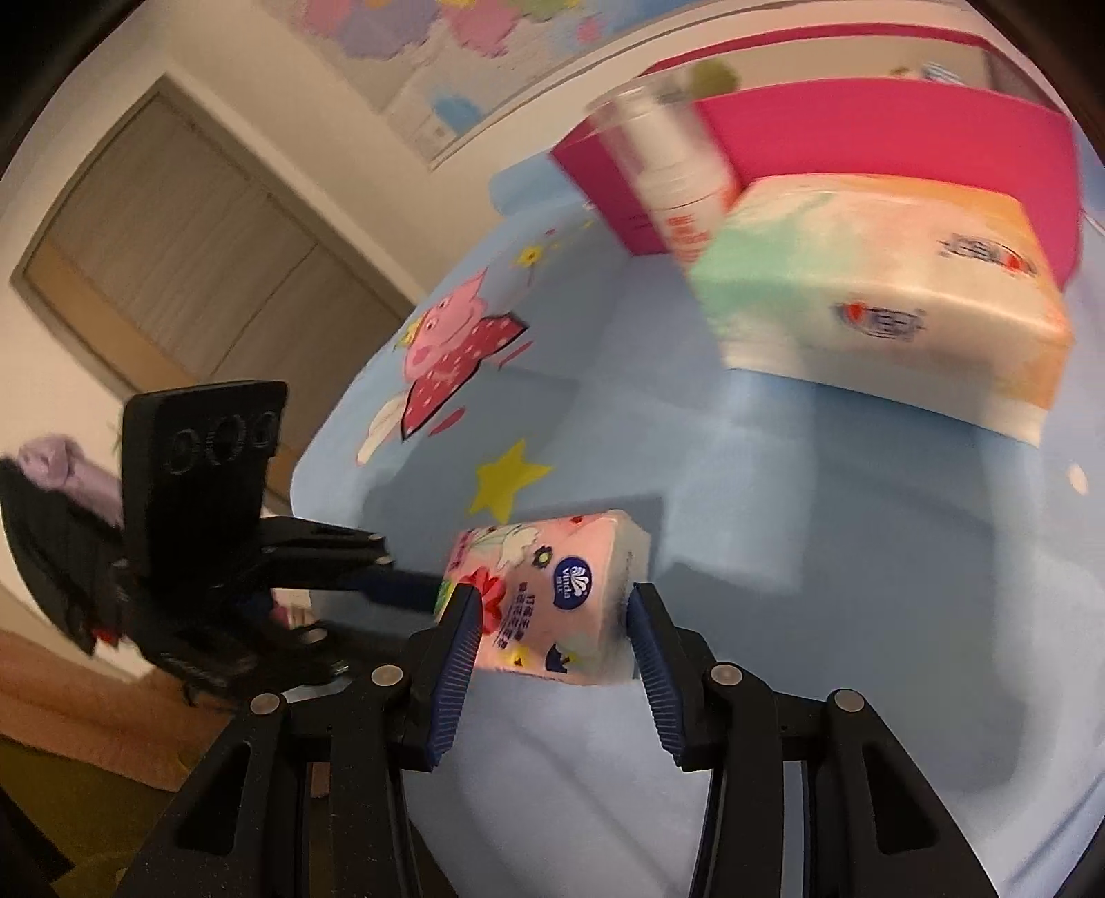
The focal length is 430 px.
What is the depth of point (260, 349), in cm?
107.1
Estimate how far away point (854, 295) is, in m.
0.086
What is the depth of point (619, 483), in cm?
16.4
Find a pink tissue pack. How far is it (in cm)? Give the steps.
Pixel: (546, 595)
Opposite edges: (529, 676), (552, 518)
Size in pixels = sqrt((552 - 529)^2 + (676 - 518)^2) = 160 px
Physical size: about 4.8 cm
Depth = focal length * physical size / size in pixels = 430 * 4.8 / 160 = 12.9 cm
